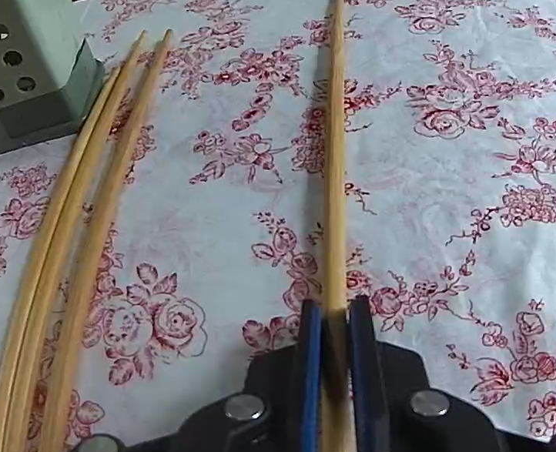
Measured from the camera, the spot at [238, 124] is 7.5 in away.
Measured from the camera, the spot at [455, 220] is 5.8 in away.
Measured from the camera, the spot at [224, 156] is 7.1 in away.
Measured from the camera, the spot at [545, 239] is 5.4 in away.
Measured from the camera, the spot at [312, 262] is 5.8 in away.
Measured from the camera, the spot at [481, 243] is 5.5 in away.
